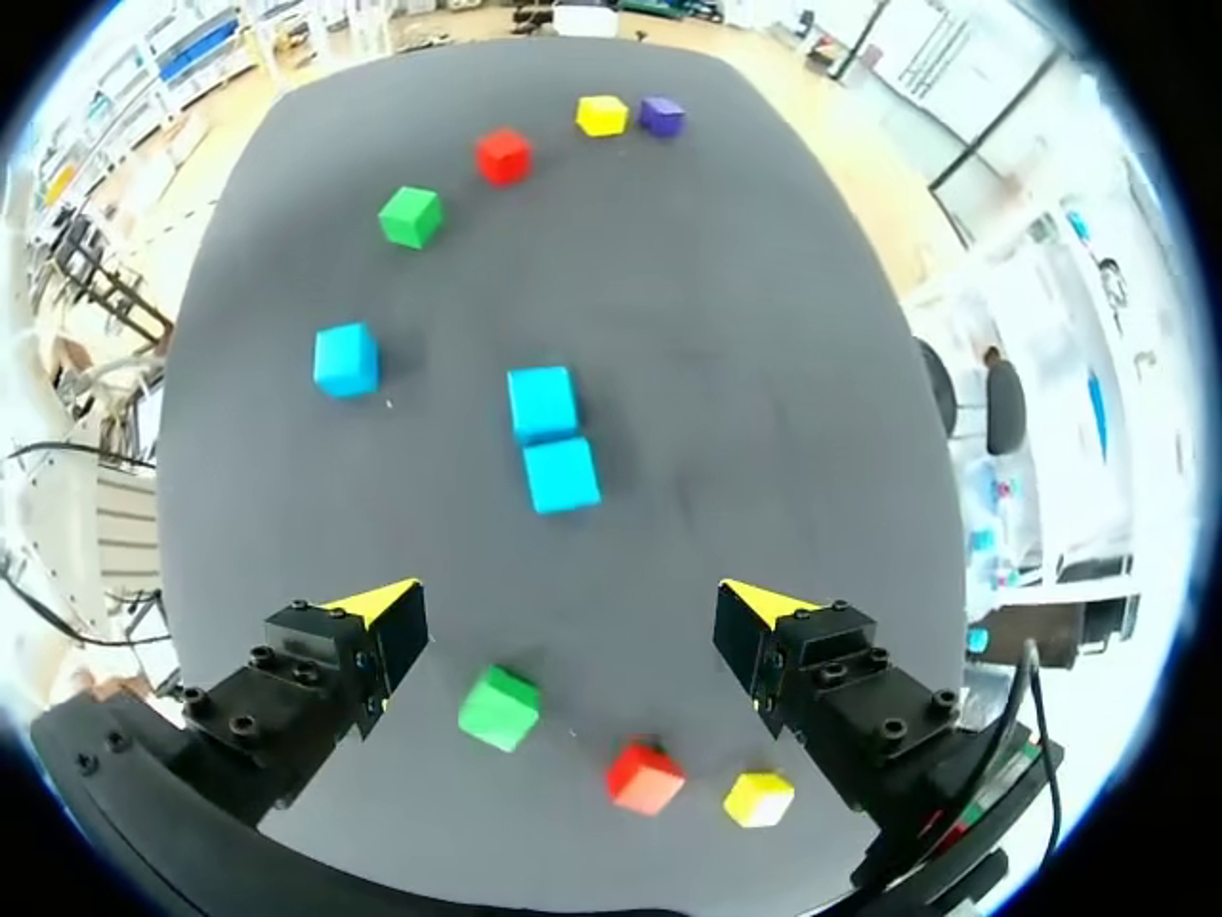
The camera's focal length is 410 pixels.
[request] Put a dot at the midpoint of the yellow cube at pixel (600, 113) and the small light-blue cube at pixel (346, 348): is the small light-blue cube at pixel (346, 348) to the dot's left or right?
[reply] left
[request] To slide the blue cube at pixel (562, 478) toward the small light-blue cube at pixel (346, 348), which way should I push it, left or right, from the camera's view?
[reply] left
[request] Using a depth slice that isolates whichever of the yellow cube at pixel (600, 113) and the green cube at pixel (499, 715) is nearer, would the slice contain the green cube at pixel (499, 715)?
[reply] yes
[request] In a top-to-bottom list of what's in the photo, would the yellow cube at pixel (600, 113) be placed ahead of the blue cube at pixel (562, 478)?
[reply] yes
